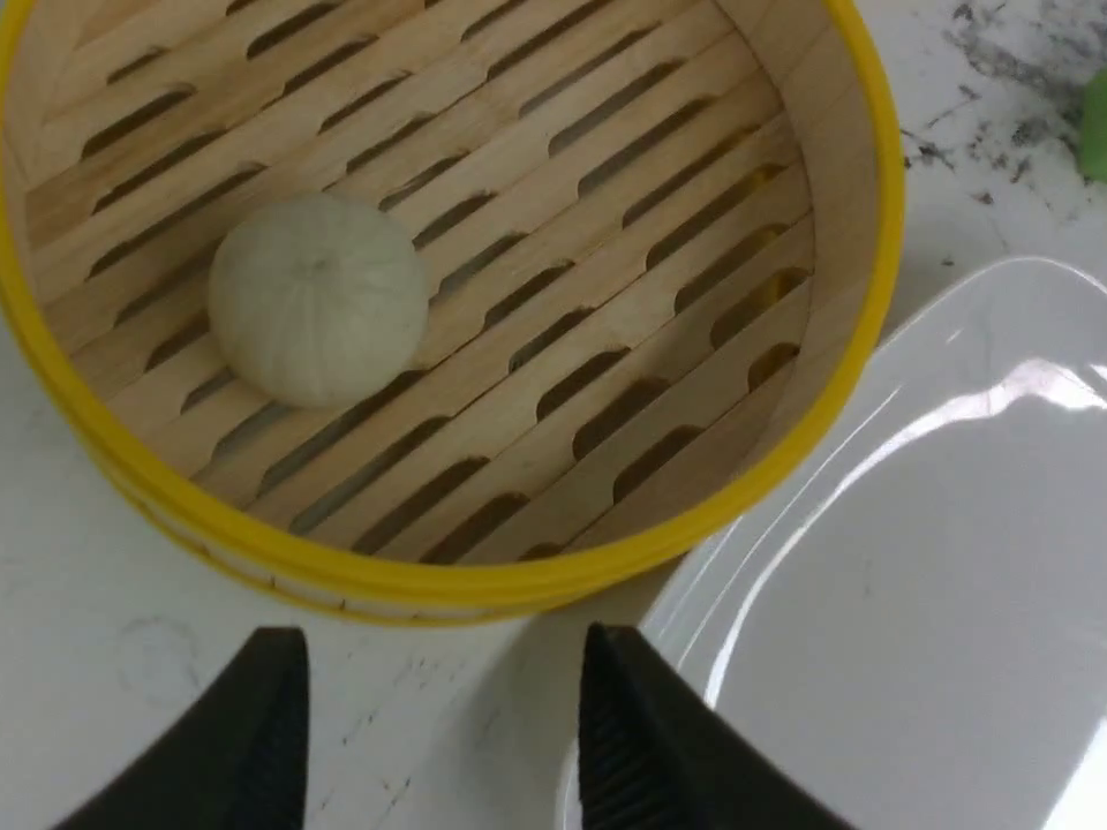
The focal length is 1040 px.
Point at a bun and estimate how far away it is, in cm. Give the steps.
Position in the image: (318, 297)
Endpoints: (208, 300), (429, 300)
Apparent span = 429 - 208 = 221 px
Physical span ~ 5.3 cm
Distance from the camera = focal length * physical span / apparent span = 1040 * 5.3 / 221 = 24.9 cm
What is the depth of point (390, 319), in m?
0.244
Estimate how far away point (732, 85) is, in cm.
30.3
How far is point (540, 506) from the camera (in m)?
0.265
